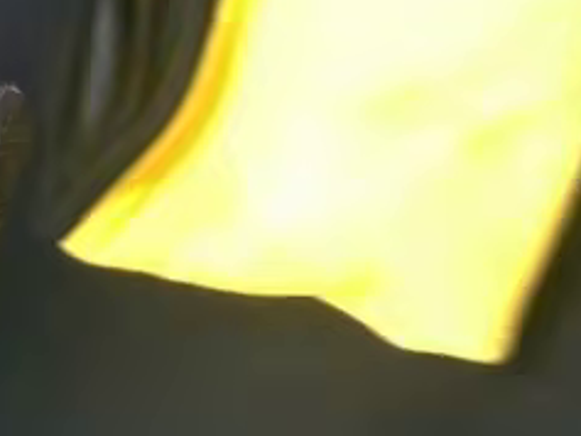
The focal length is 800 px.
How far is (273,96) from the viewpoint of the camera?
0.234 m

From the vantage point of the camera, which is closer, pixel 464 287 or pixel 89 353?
pixel 464 287

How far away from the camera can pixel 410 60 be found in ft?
0.754

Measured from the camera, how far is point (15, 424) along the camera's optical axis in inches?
11.17

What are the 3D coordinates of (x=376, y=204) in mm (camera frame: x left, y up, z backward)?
(-25, 4, -235)

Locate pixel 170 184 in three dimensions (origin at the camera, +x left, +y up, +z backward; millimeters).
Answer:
(37, 10, -240)

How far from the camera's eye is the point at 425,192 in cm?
23.2

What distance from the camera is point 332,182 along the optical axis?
0.239 m

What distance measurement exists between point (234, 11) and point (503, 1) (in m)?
0.076

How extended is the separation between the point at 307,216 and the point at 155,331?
0.228 ft

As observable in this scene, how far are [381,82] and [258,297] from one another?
7.8cm

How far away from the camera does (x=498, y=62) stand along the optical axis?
22.3 centimetres

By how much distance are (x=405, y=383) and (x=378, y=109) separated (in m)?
0.081

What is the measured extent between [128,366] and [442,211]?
118mm

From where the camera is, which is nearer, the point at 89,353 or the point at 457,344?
the point at 457,344

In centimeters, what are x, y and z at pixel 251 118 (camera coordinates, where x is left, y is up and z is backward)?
(1.2, 3.0, -23.6)

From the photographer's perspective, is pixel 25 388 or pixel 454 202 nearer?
pixel 454 202

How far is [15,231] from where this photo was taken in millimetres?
289

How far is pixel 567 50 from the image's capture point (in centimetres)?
21.8

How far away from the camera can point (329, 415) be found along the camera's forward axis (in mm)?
247

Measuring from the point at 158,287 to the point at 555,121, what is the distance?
136 millimetres
